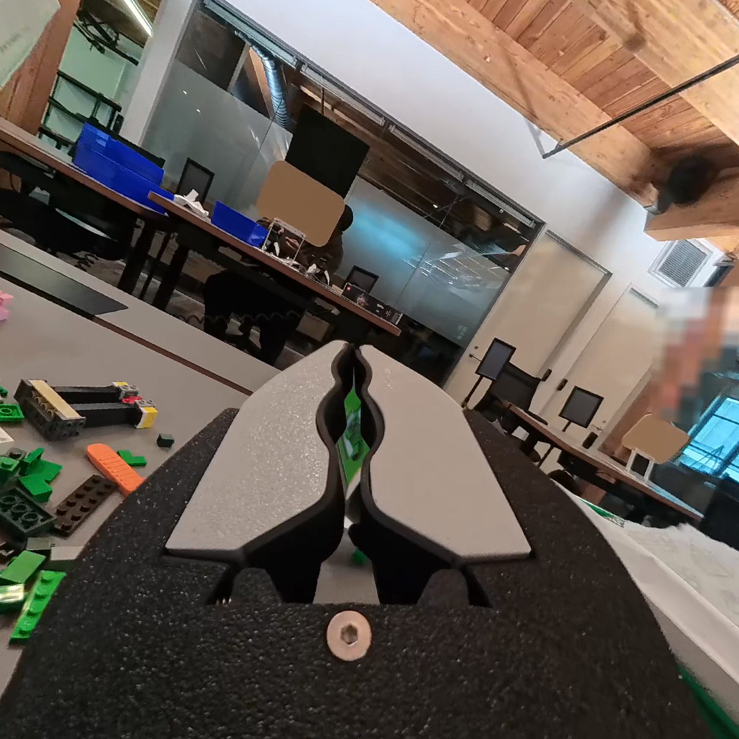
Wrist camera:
Question: Camera-to-pixel (578,548) range?
Answer: 7 cm

Question: Can you tell me which is farther away, pixel (558,127) or pixel (324,369)?
Answer: Pixel (558,127)

Question: Distance from camera to pixel (632,298): does it exceed 180 cm?
Answer: Yep

Question: So is pixel (139,77) further from the camera than 190 cm, would you say?
Answer: Yep

Question: Based on this photo, what's the distance between pixel (632,298) and pixel (139,77)?
Answer: 530 cm

